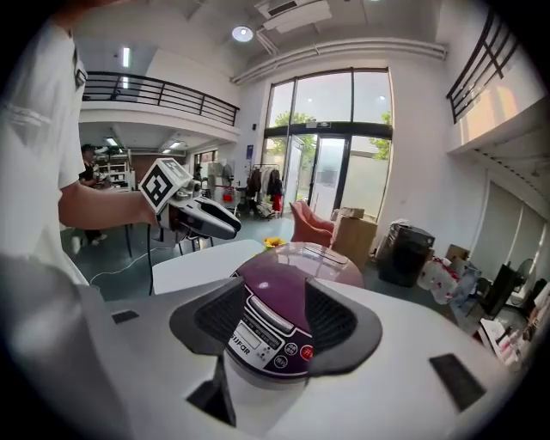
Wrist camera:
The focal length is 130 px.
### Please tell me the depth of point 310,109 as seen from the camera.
2.88 m.

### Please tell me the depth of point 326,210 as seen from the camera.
3.13 m.

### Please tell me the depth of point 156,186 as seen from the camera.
0.17 m.

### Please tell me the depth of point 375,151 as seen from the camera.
2.23 m.

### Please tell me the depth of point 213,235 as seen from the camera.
0.22 m.

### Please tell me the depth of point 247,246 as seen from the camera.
0.77 m.

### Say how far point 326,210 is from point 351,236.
1.52 m.

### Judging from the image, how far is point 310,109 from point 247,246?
3.88 m.

